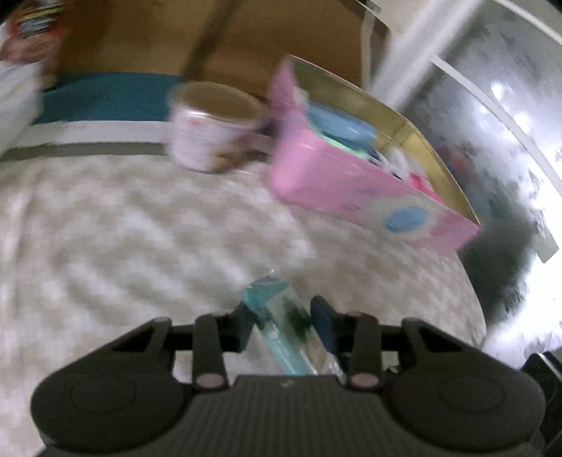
From where this photo was taken, how far away is pixel 497,324, in millimeters? Roughly 391 millimetres.
whether pixel 394,202 is farther from the viewer than pixel 356,92 No.
what is distance of pixel 427,138 to the camera
(Unit: millimeters) Roughly 492 millimetres.
At what distance from the camera does pixel 110,153 appear, in millimeters? Roughly 166 millimetres.
Given 200 millimetres, is pixel 69,214 nearer the camera than that? Yes.
I need the actual distance from pixel 427,138 to pixel 110,153, not the on-screen one. (Unit: millimeters) Roughly 583 millimetres.
In three-dimensional space, how far apart are pixel 484,326 and pixel 394,202, in millimeters? Roughly 264 millimetres.
Tell me how far into the scene pixel 484,326 sits, measured from the camera. (Unit: millimeters) Roughly 297 millimetres.
